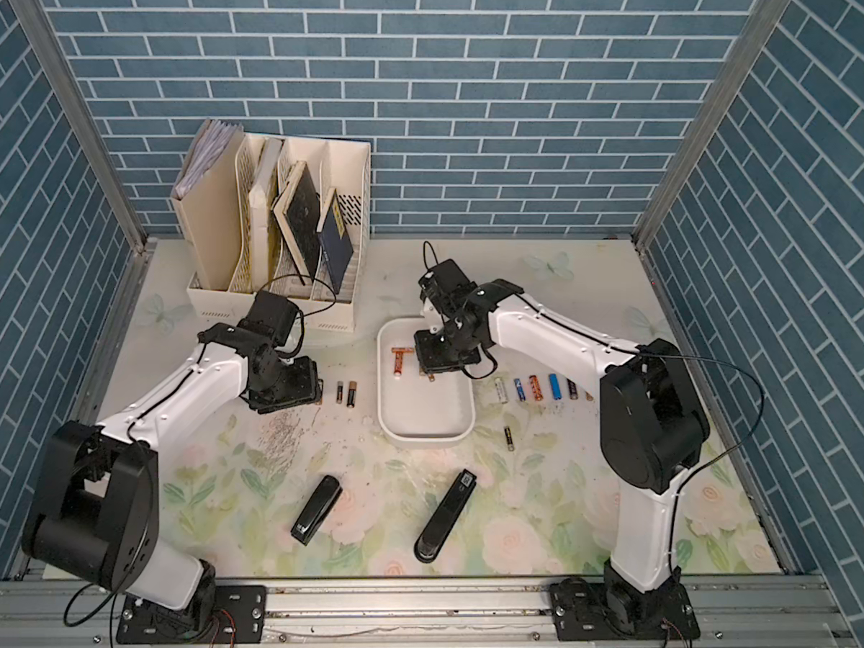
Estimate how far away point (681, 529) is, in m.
0.833
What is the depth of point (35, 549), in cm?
44.6
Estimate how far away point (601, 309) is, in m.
1.108
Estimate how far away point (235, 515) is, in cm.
84.5
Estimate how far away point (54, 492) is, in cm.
44.6
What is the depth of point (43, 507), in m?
0.446
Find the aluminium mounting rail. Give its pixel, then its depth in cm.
(333, 619), 76.2 cm
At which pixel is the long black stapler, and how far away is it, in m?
(435, 529), 0.788 m
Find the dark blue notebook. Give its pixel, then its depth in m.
(337, 253), 1.044 m
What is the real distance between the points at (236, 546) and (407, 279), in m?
0.609
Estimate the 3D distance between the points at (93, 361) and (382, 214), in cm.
69.2
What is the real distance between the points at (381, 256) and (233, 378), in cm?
64.4
